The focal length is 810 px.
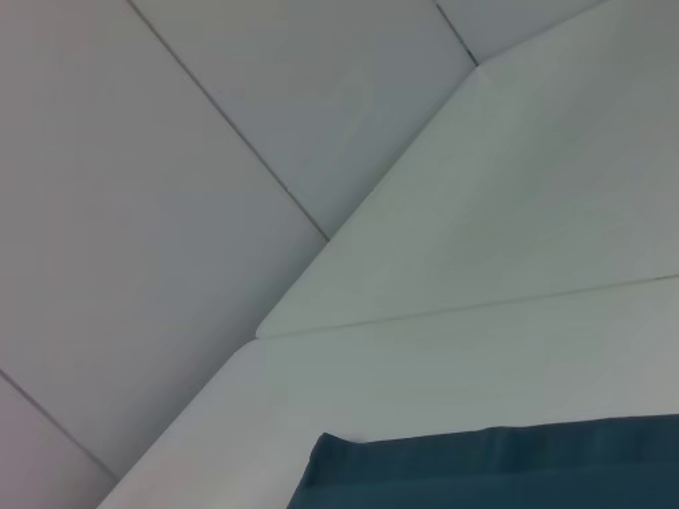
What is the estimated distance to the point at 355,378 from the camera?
2.215 feet

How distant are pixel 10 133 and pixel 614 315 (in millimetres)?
691

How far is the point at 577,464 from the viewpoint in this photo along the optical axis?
41.2 cm

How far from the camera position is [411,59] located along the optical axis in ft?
3.944

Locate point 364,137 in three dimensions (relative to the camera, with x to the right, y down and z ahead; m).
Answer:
(0.036, -0.165, 1.140)

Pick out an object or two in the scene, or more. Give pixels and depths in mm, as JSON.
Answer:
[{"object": "blue shirt", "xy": [548, 498], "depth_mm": 406}]

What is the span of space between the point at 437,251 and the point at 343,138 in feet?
1.279

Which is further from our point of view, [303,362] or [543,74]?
[543,74]

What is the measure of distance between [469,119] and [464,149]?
0.100m

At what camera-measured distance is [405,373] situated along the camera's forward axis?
0.624 metres

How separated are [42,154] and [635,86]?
0.632 m

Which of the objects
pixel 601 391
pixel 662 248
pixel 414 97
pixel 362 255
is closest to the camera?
pixel 601 391

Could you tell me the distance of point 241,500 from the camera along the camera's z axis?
64.1 centimetres

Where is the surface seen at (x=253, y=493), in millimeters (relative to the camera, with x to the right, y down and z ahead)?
(-66, 186, 638)

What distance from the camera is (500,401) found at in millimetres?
508

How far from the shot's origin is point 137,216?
966mm

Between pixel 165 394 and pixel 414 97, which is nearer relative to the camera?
pixel 165 394

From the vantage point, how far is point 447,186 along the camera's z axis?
904 mm
